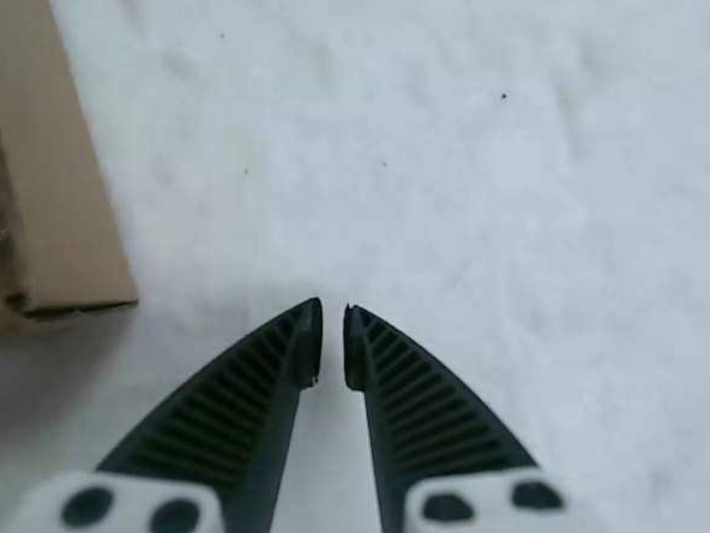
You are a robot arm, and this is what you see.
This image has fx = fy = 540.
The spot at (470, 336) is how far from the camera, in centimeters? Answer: I'd say 17.1 centimeters.
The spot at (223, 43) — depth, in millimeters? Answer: Approximately 176 millimeters.
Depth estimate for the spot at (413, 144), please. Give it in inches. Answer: Somewhere near 6.9 inches.
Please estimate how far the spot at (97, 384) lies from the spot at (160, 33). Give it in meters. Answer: Estimated: 0.113 meters.
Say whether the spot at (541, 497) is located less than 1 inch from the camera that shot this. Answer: No
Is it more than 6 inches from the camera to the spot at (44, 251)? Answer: No
